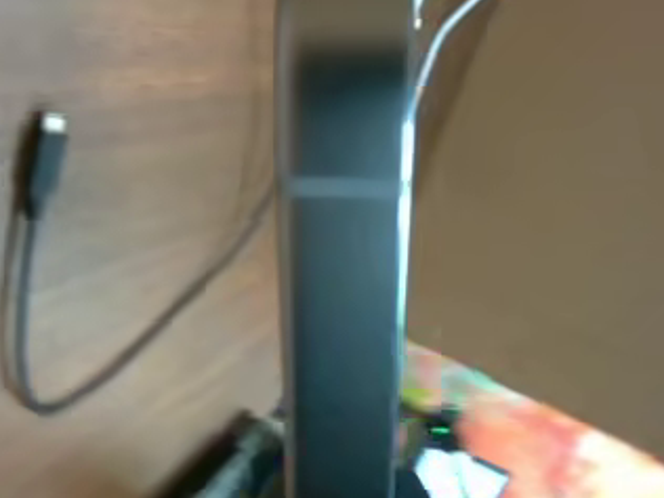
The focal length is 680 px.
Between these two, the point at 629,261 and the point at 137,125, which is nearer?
the point at 137,125

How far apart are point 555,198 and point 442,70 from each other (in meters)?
0.25

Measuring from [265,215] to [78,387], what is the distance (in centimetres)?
17.6

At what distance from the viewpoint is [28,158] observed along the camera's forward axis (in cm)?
24.2

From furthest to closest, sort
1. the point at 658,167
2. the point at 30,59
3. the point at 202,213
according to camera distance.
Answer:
the point at 658,167 > the point at 202,213 > the point at 30,59

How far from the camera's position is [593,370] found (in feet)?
3.02

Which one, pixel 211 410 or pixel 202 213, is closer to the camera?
pixel 202 213

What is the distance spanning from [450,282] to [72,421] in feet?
2.23

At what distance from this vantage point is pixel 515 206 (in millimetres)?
894

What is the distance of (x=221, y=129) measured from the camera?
35.9 cm

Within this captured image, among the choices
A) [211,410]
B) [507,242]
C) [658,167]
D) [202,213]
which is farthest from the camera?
[507,242]

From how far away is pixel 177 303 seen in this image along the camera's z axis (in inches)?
16.05

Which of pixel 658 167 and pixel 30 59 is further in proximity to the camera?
pixel 658 167

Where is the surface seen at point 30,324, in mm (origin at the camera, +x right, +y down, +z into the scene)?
(-127, 32, 287)

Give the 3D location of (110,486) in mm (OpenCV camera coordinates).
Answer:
(-146, 156, 445)

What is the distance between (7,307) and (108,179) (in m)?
0.07

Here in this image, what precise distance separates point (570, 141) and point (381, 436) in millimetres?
852

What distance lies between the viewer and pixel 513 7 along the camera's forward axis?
835 millimetres

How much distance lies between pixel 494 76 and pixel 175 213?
0.62m

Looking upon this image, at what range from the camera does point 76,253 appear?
29.4 cm

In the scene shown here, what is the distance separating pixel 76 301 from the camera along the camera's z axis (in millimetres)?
310

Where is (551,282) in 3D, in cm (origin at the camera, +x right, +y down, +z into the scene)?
(29.3, 4.5, 90.3)

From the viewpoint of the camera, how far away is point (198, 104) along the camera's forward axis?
0.33 m
